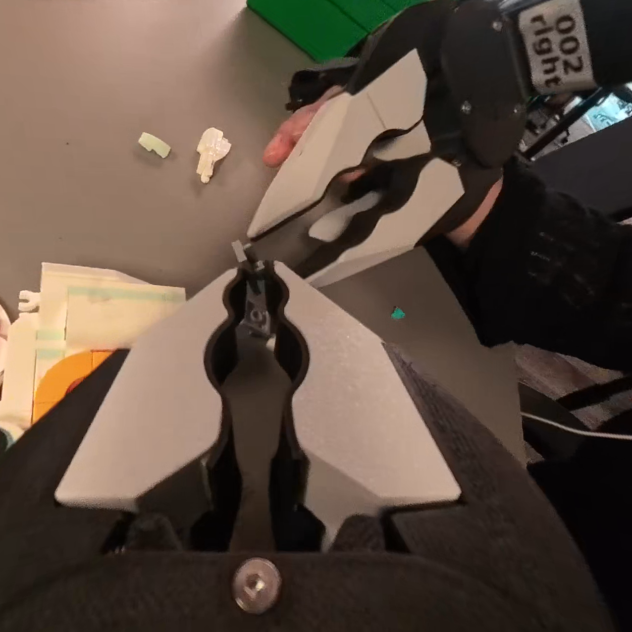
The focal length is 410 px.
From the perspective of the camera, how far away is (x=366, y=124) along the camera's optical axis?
161mm

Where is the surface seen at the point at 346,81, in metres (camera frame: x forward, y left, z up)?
(0.173, -0.010, 0.100)

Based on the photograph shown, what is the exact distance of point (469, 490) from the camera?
7.0 centimetres

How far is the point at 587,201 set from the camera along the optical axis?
0.830m

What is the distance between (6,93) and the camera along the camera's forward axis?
0.601ft

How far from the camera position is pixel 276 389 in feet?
0.625

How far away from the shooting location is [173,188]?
0.711 feet

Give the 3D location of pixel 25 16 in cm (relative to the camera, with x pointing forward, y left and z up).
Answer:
(21.7, 17.6, 18.0)

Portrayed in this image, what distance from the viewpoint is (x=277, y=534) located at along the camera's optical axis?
0.157m

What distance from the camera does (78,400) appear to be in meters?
0.075

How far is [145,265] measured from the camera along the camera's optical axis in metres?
0.181

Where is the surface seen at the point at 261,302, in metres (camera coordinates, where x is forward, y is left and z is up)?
(0.168, 0.025, 0.006)
